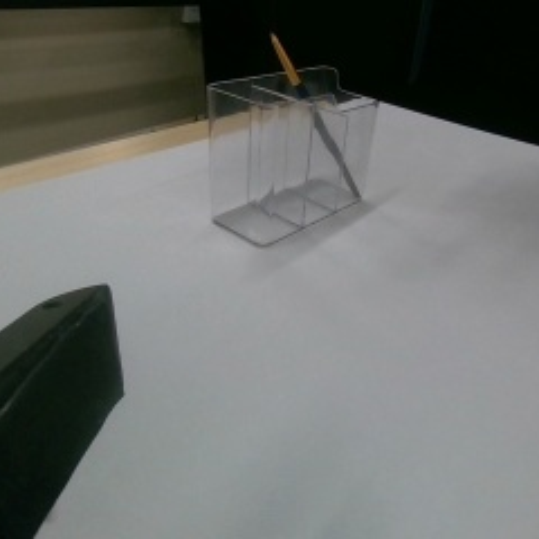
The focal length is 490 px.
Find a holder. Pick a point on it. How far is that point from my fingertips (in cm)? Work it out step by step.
Where the fingertips would meet: at (347, 302), depth ≈ 11.4 cm
Holder: at (290, 140), depth ≈ 31.6 cm
Ahead = object depth − fingertip depth = 31.6 − 11.4 = 20.2 cm
Right of the fingertips ≈ -1.9 cm
Down from the fingertips ≈ -9.2 cm
Distance = √(ahead² + right² + down²) = √(20.2² + (-1.9)² + (-9.2)²) = 22.3 cm
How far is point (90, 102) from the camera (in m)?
1.584
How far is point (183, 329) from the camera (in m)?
0.269
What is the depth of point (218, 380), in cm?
24.0
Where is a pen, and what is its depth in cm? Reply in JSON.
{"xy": [297, 84], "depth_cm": 37.1}
